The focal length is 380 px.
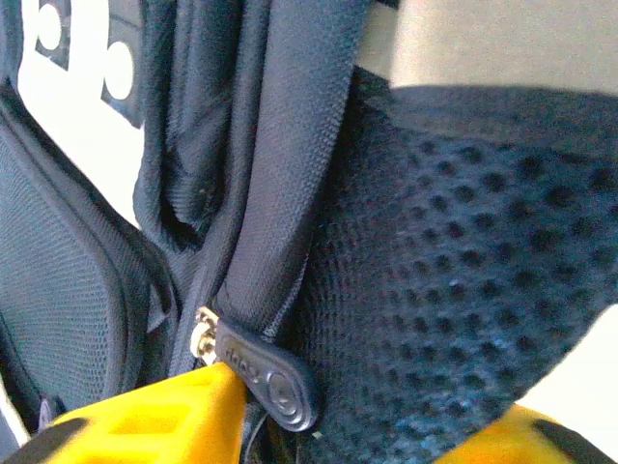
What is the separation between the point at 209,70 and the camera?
8.2cm

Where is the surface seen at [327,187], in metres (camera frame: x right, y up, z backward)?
(0.004, 0.010, -0.077)

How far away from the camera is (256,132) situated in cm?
8.1

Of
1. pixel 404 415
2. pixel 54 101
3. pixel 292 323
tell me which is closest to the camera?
pixel 404 415

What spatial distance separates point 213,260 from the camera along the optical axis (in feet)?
0.311

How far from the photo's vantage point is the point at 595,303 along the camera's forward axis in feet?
0.163

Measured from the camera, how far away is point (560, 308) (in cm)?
5.0

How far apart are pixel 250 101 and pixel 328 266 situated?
0.125 feet

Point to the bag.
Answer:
[435, 242]

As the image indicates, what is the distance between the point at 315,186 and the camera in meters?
0.072

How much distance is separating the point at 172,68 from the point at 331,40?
44 mm

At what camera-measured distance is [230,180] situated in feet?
0.293

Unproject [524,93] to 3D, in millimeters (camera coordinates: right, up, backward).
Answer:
(28, 18, -48)

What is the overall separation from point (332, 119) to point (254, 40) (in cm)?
2.6

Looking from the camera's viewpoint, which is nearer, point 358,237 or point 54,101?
point 358,237

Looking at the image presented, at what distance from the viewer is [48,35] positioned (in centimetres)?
12.8

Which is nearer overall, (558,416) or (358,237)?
(358,237)
